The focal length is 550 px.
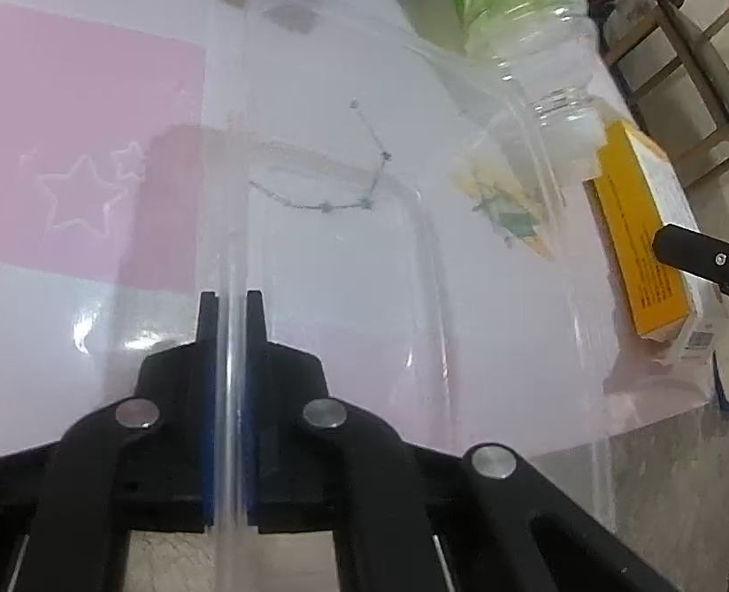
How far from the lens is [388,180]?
0.205m

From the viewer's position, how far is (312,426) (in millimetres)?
81

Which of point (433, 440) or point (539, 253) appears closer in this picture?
point (433, 440)

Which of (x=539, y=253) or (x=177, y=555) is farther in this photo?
(x=539, y=253)

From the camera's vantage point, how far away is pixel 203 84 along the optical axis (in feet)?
0.567

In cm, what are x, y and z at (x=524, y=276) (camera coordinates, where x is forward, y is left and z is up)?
(23.1, -7.0, 0.6)

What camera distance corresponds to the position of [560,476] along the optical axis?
0.681 feet

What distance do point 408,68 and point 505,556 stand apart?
22.5cm

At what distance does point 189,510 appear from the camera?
0.069 meters

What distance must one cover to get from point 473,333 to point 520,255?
52 mm

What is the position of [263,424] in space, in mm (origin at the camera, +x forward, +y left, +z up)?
(84, 15, -21)

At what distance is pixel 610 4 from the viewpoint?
54.64 inches

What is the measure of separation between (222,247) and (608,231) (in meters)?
0.228

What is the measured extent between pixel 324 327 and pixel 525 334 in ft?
0.311

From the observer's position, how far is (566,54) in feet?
0.764

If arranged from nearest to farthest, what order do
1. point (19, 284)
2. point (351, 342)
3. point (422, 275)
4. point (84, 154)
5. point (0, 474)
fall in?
point (0, 474)
point (19, 284)
point (84, 154)
point (351, 342)
point (422, 275)

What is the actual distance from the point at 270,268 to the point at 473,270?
0.289 feet

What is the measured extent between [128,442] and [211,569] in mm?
73

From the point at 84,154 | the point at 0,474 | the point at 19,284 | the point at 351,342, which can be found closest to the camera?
the point at 0,474

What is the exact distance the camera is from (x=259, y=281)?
0.160 metres

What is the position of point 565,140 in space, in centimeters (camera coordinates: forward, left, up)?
(24.6, -10.1, 6.9)

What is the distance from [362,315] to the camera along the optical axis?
178 mm
